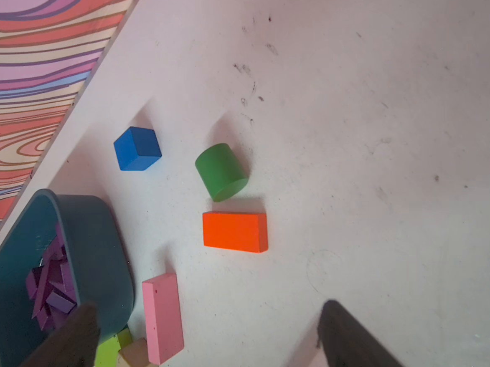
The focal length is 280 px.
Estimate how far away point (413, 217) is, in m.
0.153
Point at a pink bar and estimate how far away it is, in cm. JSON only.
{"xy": [161, 301], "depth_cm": 24.4}
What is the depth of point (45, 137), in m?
0.475
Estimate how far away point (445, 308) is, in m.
0.143
